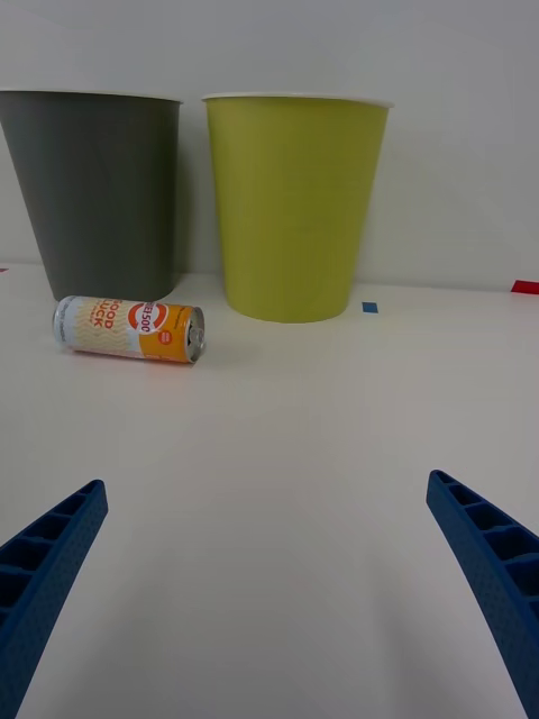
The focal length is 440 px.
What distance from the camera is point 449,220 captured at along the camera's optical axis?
0.62m

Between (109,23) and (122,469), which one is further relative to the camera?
(109,23)

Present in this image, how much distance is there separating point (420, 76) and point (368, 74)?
6.3 centimetres

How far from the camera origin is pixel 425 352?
0.46 m

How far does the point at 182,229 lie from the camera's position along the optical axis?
653mm

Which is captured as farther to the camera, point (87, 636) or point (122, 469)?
point (122, 469)

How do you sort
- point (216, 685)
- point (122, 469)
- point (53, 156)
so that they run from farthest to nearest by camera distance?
1. point (53, 156)
2. point (122, 469)
3. point (216, 685)

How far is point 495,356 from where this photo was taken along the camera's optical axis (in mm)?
453

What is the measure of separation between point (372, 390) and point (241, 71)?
442 millimetres

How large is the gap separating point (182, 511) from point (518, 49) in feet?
2.07

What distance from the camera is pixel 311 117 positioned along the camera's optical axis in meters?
0.40

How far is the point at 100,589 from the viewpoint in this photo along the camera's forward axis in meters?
0.21

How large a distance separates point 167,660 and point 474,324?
1.600 ft

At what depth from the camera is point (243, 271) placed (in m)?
0.51

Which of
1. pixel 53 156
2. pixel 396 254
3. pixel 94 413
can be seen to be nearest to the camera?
pixel 94 413

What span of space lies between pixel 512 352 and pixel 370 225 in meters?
0.27

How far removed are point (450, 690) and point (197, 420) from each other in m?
0.22

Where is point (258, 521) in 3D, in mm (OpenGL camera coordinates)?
(-5, -92, -252)

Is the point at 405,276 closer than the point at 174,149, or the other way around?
the point at 174,149

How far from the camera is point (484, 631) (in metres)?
0.20

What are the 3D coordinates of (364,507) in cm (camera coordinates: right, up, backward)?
(5.8, -8.8, -26.4)

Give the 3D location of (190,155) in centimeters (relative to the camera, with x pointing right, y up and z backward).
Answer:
(-10.6, 28.1, -60.1)

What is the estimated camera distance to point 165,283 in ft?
1.90
